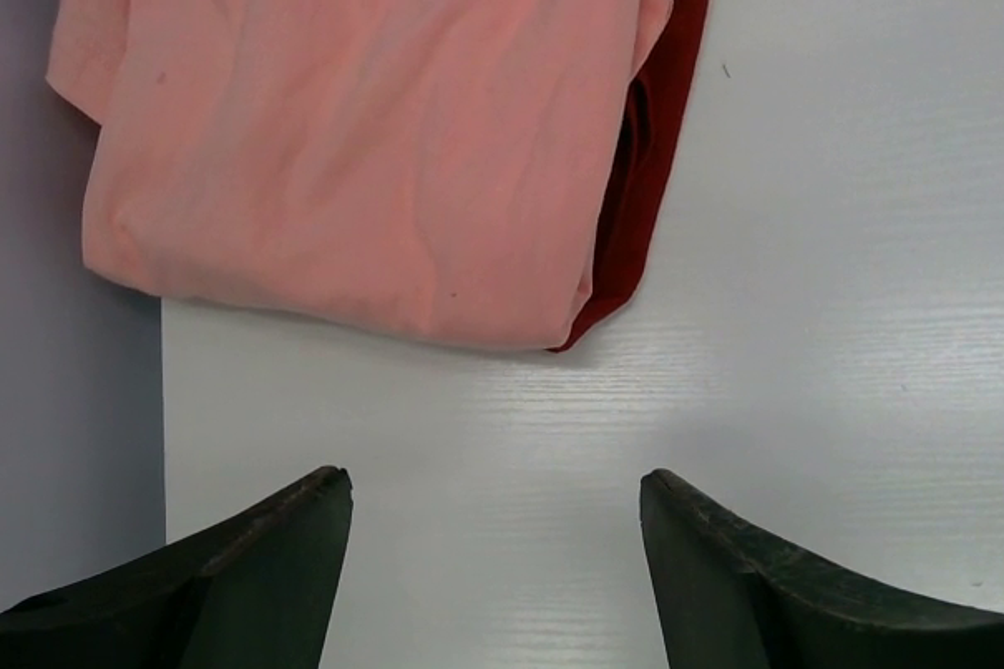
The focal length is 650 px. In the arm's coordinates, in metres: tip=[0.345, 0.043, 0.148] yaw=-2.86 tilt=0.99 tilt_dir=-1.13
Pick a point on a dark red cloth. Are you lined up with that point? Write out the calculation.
Dark red cloth: at (656, 102)
Spot straight below the gripper: (576, 468)
Gap right in the picture ~ 0.038 m
Gap up in the picture ~ 0.149 m
Picture right, in the arm's axes = (cos(yaw), sin(yaw)) = (cos(-2.86), sin(-2.86)) = (-0.961, -0.278)
Picture up, in the arm's axes = (-sin(yaw), cos(yaw)) = (0.278, -0.961)
Move = gap right * picture right + gap up * picture up = 0.038 * (-0.961, -0.278) + 0.149 * (0.278, -0.961) = (0.005, -0.154) m
New position = tip + move = (0.345, 0.043) + (0.005, -0.154) = (0.350, -0.111) m
Length of the move = sqrt(0.005**2 + (-0.154)**2) = 0.154 m
Lined up (within 0.02 m)? 0.154 >= 0.02, so no
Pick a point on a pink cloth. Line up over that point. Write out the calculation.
Pink cloth: at (387, 165)
Spot straight below the gripper: (576, 468)
Gap right in the picture ~ -0.062 m
Gap up in the picture ~ 0.116 m
Picture right, in the arm's axes = (cos(yaw), sin(yaw)) = (cos(-2.86), sin(-2.86)) = (-0.961, -0.278)
Picture up, in the arm's axes = (-sin(yaw), cos(yaw)) = (0.278, -0.961)
Move = gap right * picture right + gap up * picture up = -0.062 * (-0.961, -0.278) + 0.116 * (0.278, -0.961) = (0.092, -0.094) m
New position = tip + move = (0.345, 0.043) + (0.092, -0.094) = (0.437, -0.051) m
Length of the move = sqrt(0.092**2 + (-0.094)**2) = 0.132 m
Lined up to begin with (within 0.02 m)? 0.132 >= 0.02, so no
